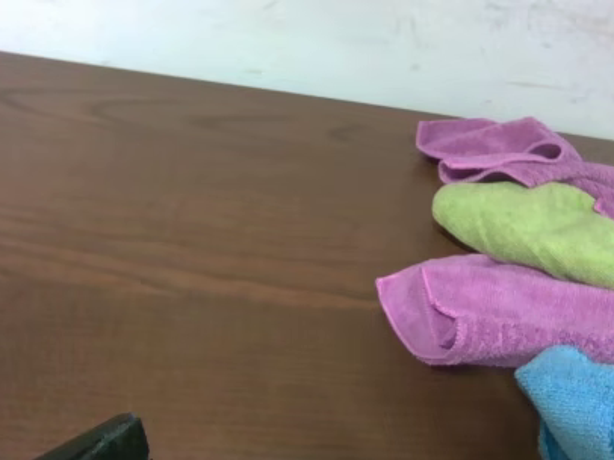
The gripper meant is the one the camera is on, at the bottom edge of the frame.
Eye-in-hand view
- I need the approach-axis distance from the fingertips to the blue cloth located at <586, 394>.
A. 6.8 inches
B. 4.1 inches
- B
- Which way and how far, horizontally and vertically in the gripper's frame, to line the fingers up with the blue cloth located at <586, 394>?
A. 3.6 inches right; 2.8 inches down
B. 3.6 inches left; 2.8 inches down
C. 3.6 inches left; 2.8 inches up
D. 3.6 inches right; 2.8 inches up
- A
